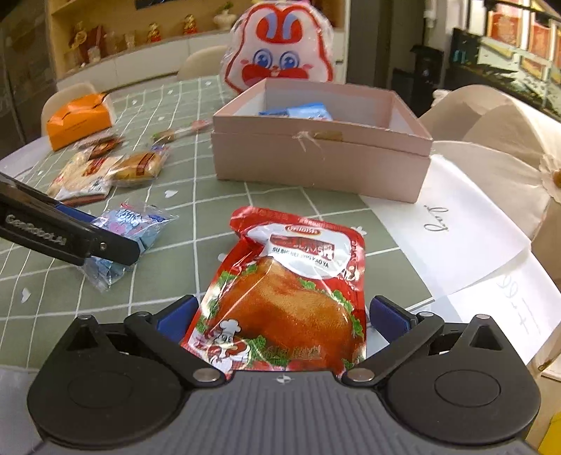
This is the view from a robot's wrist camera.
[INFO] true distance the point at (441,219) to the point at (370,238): 3.3 in
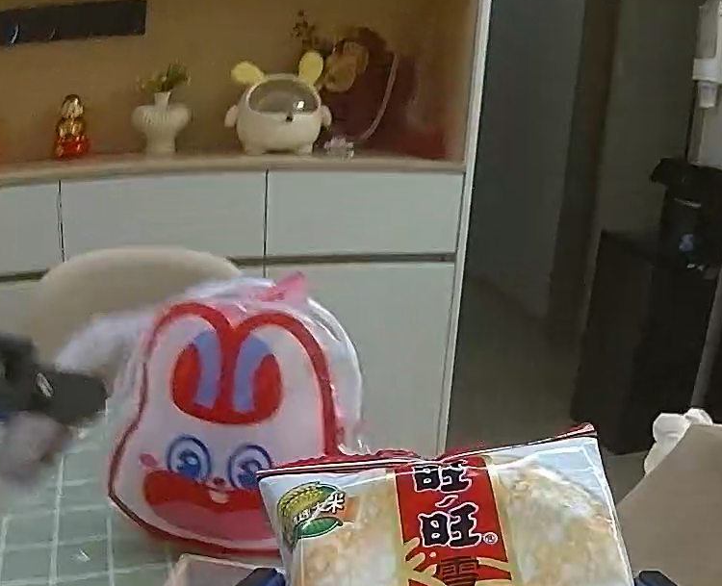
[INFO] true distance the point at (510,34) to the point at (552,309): 52.1 in
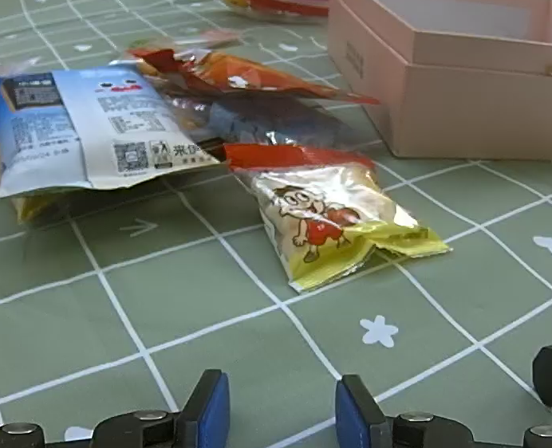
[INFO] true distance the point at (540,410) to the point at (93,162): 7.3 in
